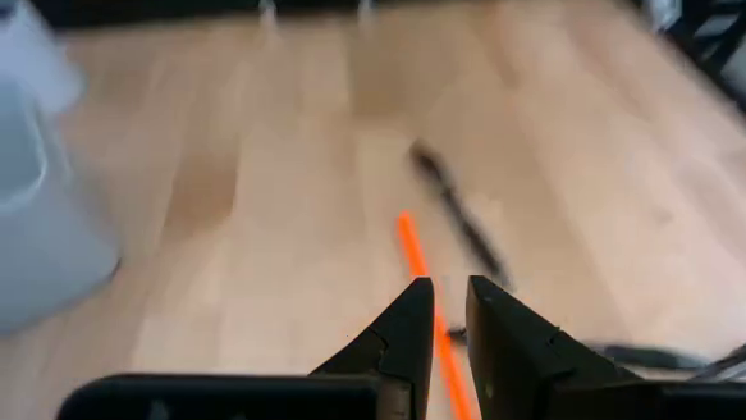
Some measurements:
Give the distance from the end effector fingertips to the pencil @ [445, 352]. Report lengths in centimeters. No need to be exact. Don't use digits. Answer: Thirteen centimetres
